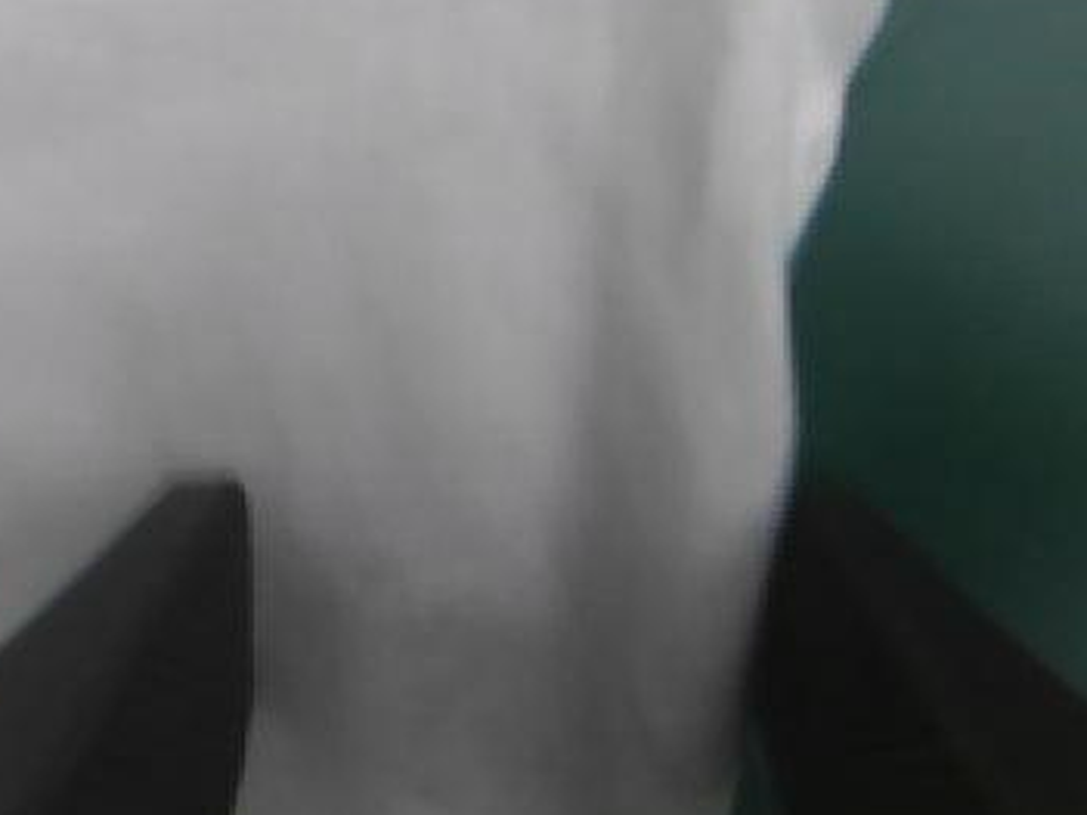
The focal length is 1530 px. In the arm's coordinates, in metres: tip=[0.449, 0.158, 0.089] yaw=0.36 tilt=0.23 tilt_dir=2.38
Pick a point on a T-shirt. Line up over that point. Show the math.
T-shirt: pixel (131, 75)
Where the gripper would land: (517, 566)
Offset right in the image ≈ -0.032 m
Offset up in the image ≈ 0.040 m
Image right, in the arm's axes = (cos(yaw), sin(yaw)) = (cos(0.36), sin(0.36)) = (0.936, 0.352)
Image up, in the arm's axes = (-sin(yaw), cos(yaw)) = (-0.352, 0.936)
Move = offset right × image right + offset up × image up = -0.032 × (0.936, 0.352) + 0.040 × (-0.352, 0.936) = (-0.044, 0.026) m
Target = tip + move = (0.449, 0.158) + (-0.044, 0.026) = (0.405, 0.184) m
Distance to move = √((-0.044)² + 0.026²) = 0.051 m
Lined up to begin with (within 0.02 m)? 0.051 ≥ 0.02, so no
